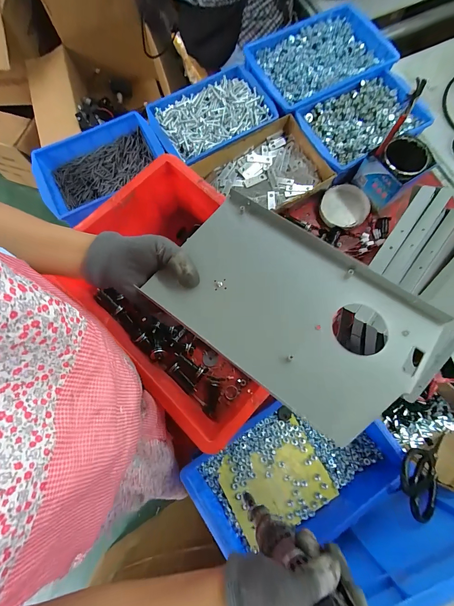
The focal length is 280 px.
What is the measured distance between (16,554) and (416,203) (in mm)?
588

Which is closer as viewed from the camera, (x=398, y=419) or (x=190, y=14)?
(x=398, y=419)

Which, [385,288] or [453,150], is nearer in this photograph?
[385,288]

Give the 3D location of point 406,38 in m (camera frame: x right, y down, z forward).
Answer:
(0.542, -0.797, 0.847)

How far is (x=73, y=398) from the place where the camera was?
19.6cm

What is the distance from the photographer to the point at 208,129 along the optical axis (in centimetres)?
61.9

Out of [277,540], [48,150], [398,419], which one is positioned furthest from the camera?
[48,150]

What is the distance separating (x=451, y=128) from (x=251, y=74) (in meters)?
0.513

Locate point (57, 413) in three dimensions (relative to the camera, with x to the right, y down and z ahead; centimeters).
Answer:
(-11.1, 7.3, 18.5)

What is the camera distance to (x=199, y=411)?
50.7 cm

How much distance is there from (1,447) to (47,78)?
1.552m

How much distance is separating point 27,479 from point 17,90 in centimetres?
166.7

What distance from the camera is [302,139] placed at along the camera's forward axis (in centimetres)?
61.9

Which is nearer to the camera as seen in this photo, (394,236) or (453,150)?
(394,236)

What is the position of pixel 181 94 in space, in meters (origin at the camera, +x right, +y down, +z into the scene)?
(-0.102, -0.470, 0.633)

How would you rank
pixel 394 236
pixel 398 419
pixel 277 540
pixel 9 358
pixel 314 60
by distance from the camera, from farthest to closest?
pixel 314 60
pixel 398 419
pixel 394 236
pixel 277 540
pixel 9 358

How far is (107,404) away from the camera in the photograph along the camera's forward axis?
0.222 m

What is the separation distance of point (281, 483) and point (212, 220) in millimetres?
433

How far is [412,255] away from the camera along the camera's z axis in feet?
1.401

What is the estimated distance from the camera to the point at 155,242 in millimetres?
301

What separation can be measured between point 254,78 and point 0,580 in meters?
0.853

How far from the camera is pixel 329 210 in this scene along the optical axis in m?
0.620

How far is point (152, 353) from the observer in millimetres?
490
